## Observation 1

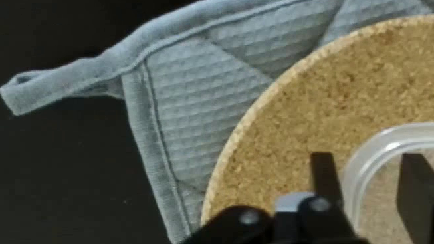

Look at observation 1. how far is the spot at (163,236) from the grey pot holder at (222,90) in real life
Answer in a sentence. The segment joining the grey pot holder at (222,90) and the spot at (163,236) has a length of 6.9 cm.
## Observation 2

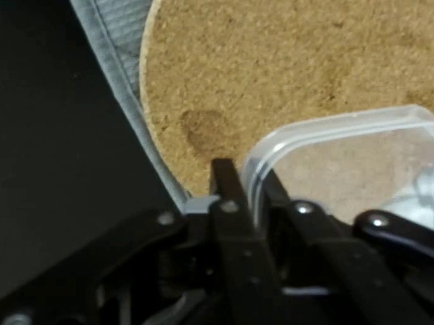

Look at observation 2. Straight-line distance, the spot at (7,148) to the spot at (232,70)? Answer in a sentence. The straight-line distance between the spot at (7,148) and the spot at (232,70) is 12.2 cm.
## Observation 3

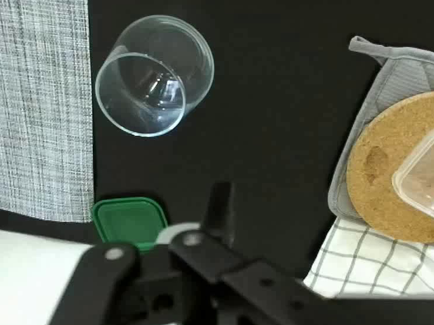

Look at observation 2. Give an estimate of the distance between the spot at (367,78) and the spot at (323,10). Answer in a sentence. The spot at (367,78) and the spot at (323,10) sit about 4.4 cm from each other.
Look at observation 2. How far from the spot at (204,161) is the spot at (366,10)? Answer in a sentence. Measured point to point, the spot at (366,10) and the spot at (204,161) are 10.6 cm apart.
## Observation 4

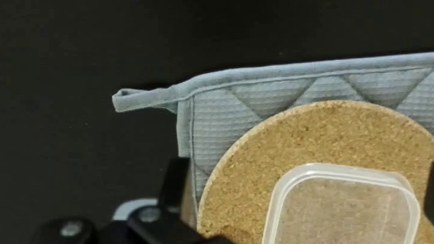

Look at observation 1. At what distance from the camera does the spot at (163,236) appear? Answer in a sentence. The camera sees the spot at (163,236) at a depth of 20.7 cm.
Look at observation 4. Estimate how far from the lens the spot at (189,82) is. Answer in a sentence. The camera's distance to the spot at (189,82) comes out to 27.4 cm.
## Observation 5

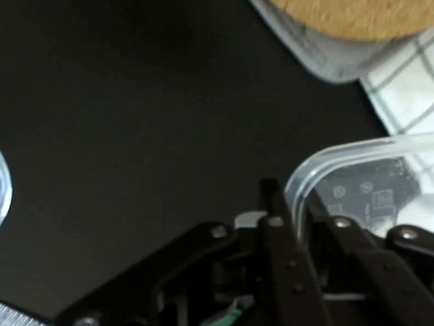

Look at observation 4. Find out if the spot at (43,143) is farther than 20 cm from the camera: yes
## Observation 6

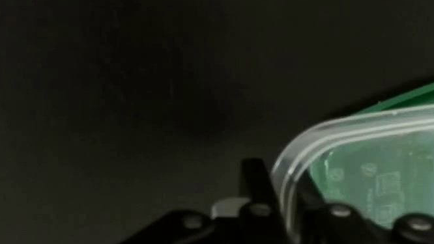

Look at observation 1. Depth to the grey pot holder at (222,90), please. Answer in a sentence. The range from the camera to the grey pot holder at (222,90) is 18.1 cm.
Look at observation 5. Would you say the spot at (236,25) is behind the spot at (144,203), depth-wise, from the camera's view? no
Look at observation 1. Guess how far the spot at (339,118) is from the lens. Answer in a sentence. The spot at (339,118) lies at roughly 17.5 cm from the camera.
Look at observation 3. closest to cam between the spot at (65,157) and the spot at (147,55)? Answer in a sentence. Out of the spot at (65,157) and the spot at (147,55), closest to the camera is the spot at (147,55).
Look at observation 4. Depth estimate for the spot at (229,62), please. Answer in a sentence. The estimated depth of the spot at (229,62) from the camera is 27.3 cm.
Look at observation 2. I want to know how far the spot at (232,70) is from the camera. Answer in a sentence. The spot at (232,70) appears at a camera distance of 21.9 cm.
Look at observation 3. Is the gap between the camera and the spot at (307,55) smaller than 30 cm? no
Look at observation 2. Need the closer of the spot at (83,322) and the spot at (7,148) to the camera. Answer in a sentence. Depth-wise, of the spot at (83,322) and the spot at (7,148), the nearer is the spot at (83,322).
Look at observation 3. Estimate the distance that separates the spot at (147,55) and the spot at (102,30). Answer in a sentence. The segment joining the spot at (147,55) and the spot at (102,30) has a length of 8.2 cm.
